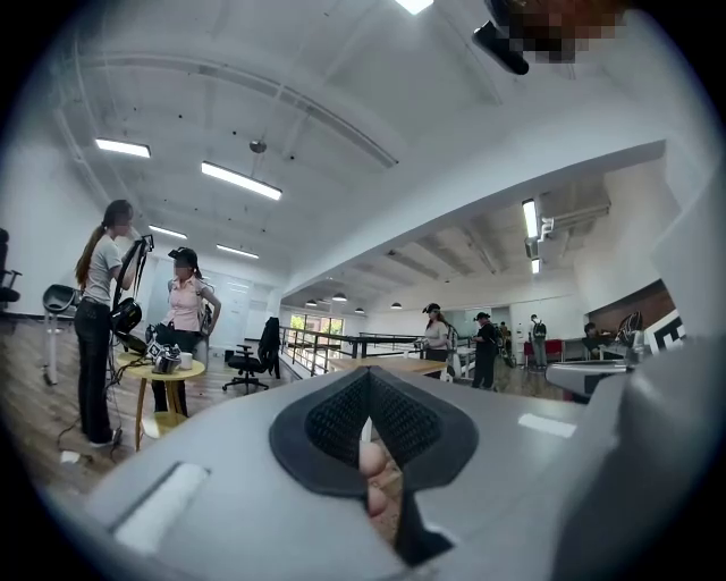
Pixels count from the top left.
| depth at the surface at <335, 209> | 9.7 m |
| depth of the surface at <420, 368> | 4.6 m |
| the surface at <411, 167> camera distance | 5.3 m |
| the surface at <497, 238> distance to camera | 9.8 m |
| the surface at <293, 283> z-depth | 13.8 m |
